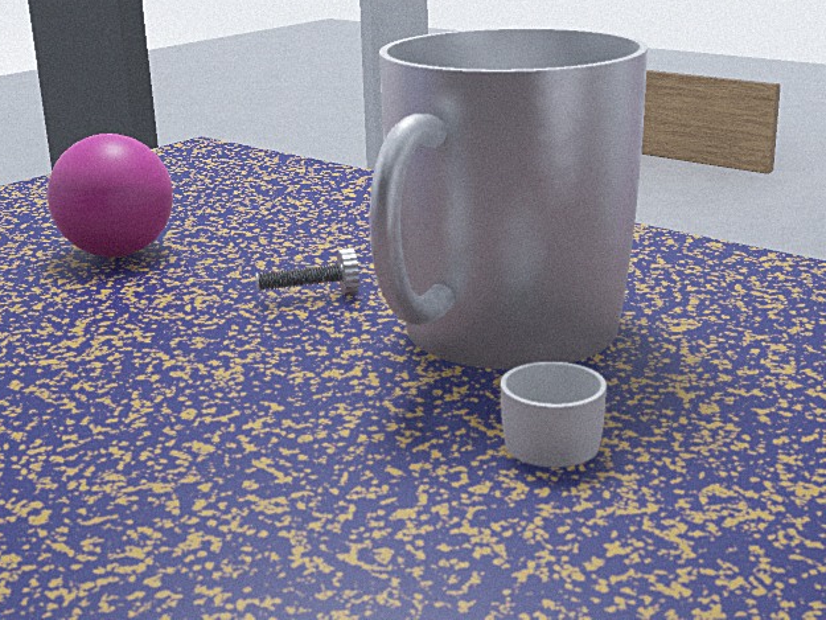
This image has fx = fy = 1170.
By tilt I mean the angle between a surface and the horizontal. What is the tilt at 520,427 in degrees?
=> 87
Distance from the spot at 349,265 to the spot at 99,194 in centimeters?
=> 12.1
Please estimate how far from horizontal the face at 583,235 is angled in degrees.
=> 87
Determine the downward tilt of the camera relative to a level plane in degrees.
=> 22
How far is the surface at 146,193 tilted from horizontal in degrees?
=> 78
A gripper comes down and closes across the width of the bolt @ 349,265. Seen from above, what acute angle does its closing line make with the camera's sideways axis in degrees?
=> 76
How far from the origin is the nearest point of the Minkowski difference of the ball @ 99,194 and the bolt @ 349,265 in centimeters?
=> 7.4
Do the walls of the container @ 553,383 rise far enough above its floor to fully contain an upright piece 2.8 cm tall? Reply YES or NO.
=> NO.
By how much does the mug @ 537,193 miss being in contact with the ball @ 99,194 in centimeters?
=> 13.2
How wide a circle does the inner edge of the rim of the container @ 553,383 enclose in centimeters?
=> 2.9
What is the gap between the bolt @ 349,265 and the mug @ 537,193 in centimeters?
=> 2.6
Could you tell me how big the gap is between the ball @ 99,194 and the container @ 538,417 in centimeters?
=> 22.6
